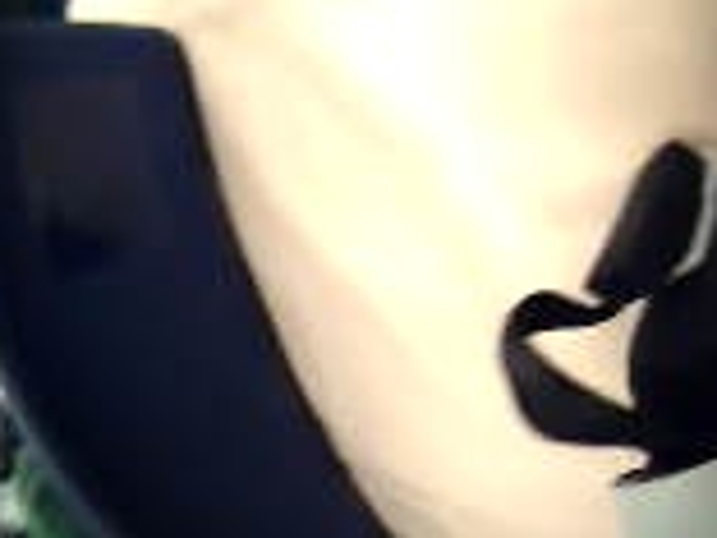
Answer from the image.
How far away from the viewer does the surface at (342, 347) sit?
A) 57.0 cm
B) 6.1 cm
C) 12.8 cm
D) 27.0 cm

C) 12.8 cm

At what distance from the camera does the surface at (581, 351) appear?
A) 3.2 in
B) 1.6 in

A) 3.2 in

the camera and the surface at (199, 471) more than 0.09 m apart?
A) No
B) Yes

B) Yes

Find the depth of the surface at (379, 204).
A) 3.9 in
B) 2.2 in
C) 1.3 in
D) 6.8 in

A) 3.9 in

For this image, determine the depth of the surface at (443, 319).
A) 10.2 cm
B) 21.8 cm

A) 10.2 cm

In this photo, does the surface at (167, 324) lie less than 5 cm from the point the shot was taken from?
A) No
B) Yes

A) No

